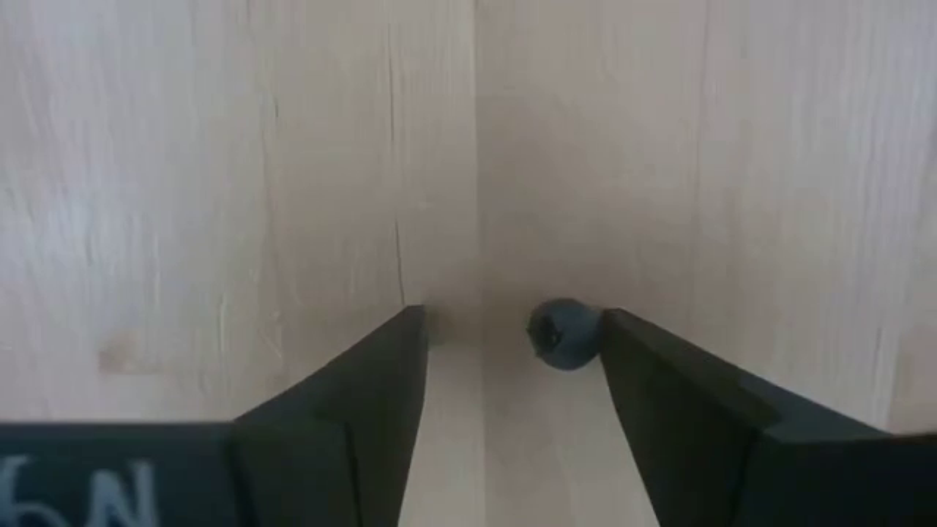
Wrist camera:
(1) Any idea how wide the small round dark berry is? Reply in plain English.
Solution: The true width of the small round dark berry is 1.4cm.
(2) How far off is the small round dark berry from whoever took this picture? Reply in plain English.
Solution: The small round dark berry is at a depth of 9.3cm.
